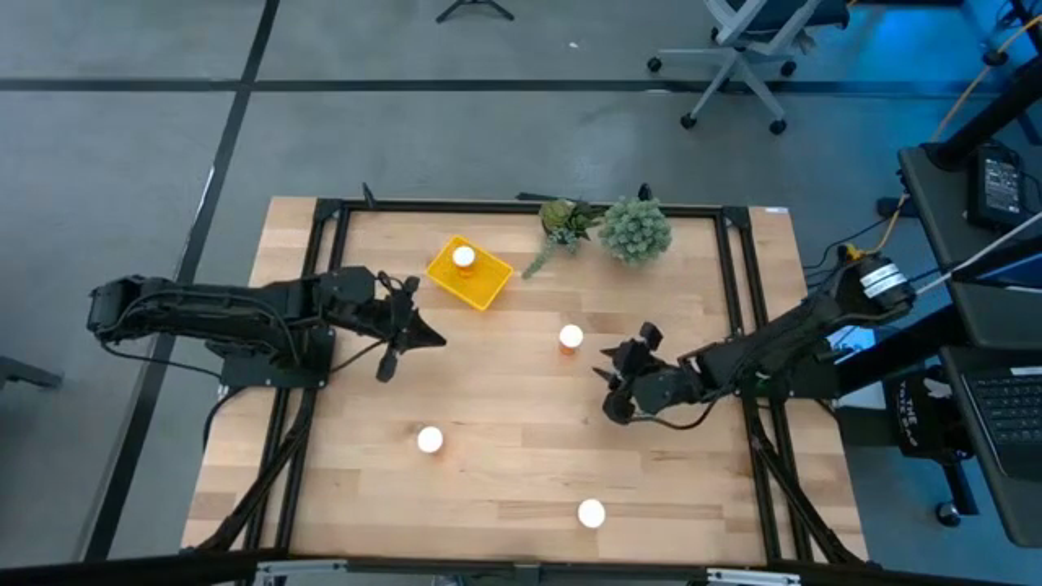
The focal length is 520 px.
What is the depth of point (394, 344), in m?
0.856
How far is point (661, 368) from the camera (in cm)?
88.9
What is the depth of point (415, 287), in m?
0.888
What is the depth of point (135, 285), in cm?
77.5
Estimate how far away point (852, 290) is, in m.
0.719
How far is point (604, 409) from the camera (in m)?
0.908
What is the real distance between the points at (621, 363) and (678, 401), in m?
0.112
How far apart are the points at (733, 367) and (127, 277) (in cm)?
91.2
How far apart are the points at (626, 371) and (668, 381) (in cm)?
9.3
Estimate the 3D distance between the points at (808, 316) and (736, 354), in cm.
12.1
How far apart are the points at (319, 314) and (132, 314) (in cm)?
24.8
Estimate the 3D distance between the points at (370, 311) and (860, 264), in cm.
72.4
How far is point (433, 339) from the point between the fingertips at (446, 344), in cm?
2.8
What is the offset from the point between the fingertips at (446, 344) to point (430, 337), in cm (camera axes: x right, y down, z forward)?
-2.8, -1.2, -0.3
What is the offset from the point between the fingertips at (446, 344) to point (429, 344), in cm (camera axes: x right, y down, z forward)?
-2.8, -0.2, -2.1
